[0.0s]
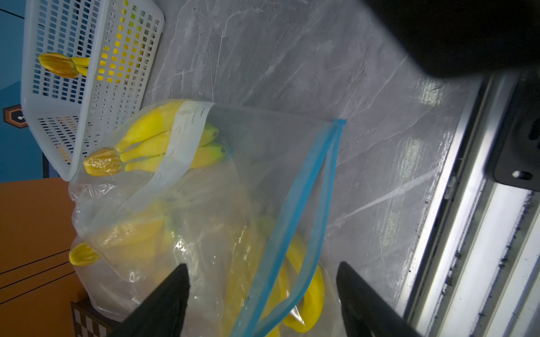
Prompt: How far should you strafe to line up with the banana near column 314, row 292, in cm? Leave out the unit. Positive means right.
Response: +5.8

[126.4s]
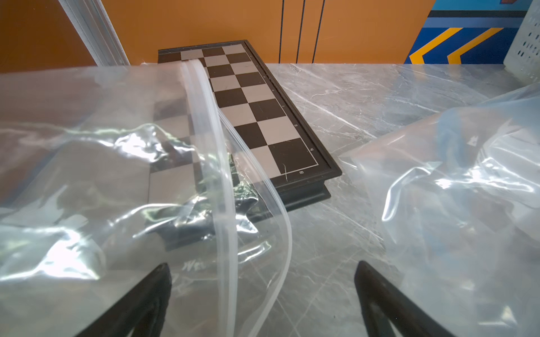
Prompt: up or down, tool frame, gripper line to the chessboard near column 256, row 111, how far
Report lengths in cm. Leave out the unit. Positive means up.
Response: +4.2

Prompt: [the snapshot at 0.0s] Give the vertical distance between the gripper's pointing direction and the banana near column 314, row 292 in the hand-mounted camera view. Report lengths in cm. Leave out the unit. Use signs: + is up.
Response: -13.4

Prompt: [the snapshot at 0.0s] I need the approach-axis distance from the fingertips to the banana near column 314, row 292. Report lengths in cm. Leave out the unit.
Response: 7.1

